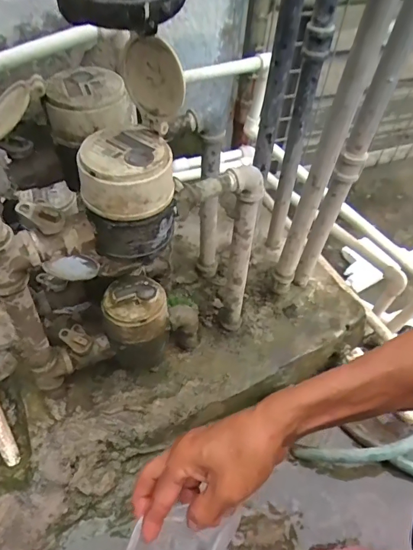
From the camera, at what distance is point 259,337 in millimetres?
692

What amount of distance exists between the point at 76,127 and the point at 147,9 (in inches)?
7.12

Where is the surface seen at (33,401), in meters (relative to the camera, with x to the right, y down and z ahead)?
(-0.244, 0.179, 0.590)

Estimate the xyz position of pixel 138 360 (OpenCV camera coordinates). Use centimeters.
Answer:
(-10.4, 13.1, 64.1)

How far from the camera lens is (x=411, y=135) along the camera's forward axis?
1.325 meters

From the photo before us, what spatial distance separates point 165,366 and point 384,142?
105.5 centimetres

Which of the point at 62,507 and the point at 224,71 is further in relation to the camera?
the point at 224,71

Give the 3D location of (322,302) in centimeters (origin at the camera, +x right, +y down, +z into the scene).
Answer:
(20.4, 4.9, 73.9)

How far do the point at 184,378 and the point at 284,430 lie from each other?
1.078 ft

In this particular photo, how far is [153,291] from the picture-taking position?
1.754 ft

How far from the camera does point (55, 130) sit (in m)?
0.405

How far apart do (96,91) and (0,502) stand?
0.494 m

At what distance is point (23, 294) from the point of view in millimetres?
402

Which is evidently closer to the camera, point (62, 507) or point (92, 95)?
point (92, 95)

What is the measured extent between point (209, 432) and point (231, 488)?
4.4cm

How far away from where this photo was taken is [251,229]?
52.5 cm

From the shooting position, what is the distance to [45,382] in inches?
21.13

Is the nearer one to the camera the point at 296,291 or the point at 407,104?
the point at 296,291

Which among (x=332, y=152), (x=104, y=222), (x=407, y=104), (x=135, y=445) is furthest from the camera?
(x=407, y=104)

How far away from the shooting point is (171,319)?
59.4 cm

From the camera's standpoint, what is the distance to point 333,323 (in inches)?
28.16

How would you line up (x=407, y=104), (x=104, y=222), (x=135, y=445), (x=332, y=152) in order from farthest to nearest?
(x=407, y=104), (x=135, y=445), (x=332, y=152), (x=104, y=222)

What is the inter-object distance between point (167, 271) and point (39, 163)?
0.941ft
